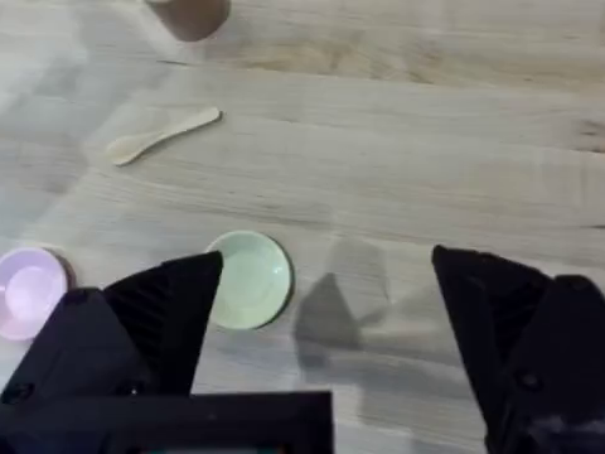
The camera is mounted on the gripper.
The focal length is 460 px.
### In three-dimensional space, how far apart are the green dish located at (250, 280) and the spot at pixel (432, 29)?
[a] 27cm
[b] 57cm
a

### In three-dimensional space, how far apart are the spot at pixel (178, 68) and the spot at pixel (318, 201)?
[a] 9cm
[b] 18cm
b

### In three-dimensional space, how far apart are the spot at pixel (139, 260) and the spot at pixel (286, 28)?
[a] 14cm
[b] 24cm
b

